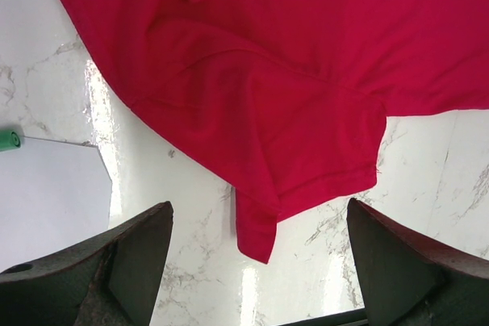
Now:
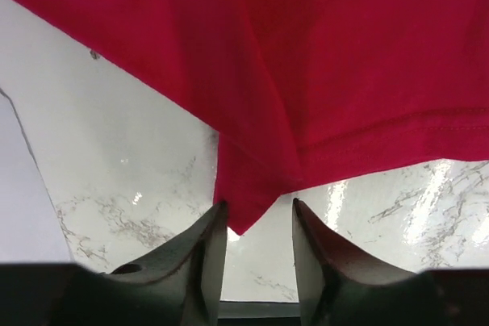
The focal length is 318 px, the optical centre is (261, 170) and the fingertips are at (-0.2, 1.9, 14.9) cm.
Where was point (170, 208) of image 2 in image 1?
[189, 250]
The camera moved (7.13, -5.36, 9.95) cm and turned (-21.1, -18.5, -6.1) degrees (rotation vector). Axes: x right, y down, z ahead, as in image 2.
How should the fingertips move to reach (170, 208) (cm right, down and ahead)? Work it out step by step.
In image 1: (189, 250)
Lens distortion: small
With the camera's turn undone = (189, 250) rotated by (21.1, 18.5, 6.1) degrees = (293, 128)
Shift in x = 293 − 170 = 123 px
Pixels from centre = 293 − 261 = 32 px
Depth = (focal length × move right − pixels from centre × move ahead) ÷ shift = (318 × 7.13 − 32 × 9.95) ÷ 123 = (2267.34 − 318.4) ÷ 123 = 1948.94 ÷ 123 = 15.8 cm
Right of the camera = (x − centre x) × depth ÷ focal length = (170 − 261) × 15.8 ÷ 318 = -4.5 cm
Down from the camera = (y − centre y) × depth ÷ focal length = (208 − 170) × 15.8 ÷ 318 = 1.9 cm
Offset = (right, down, depth) − fingertips = (-4.5, 1.9, 15.8) − (-0.2, 1.9, 14.9) = (-4.3, 0.0, 0.9) cm
If I closed now, would that point be between the fingertips? maybe
